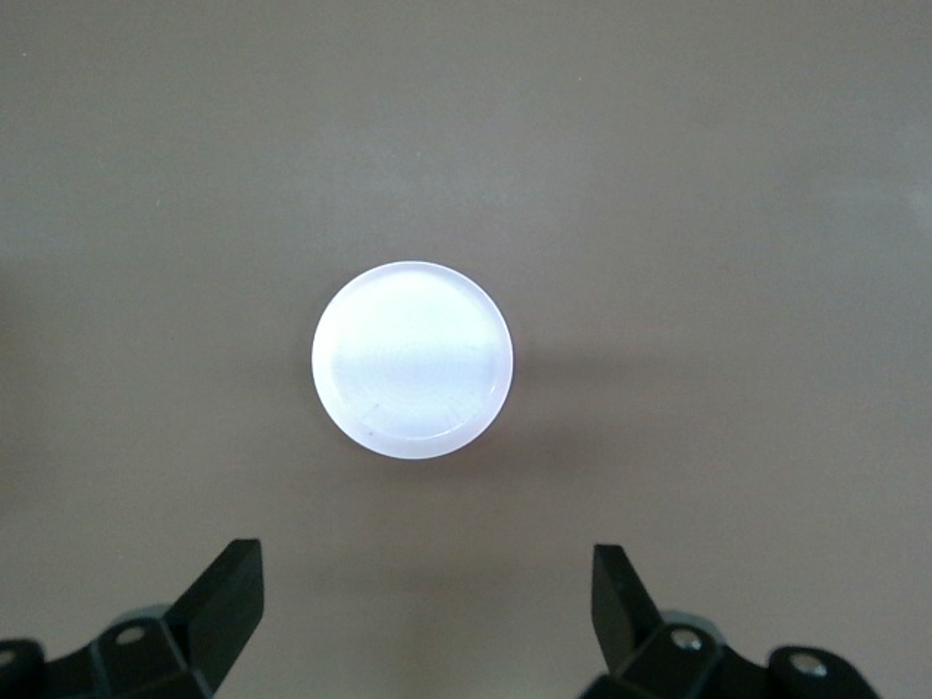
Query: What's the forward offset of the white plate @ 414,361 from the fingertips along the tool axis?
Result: 14.7 inches
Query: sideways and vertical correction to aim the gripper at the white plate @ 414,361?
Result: left 1.5 inches / up 0.3 inches
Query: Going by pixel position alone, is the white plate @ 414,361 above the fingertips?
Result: yes
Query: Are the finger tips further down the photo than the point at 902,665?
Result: no
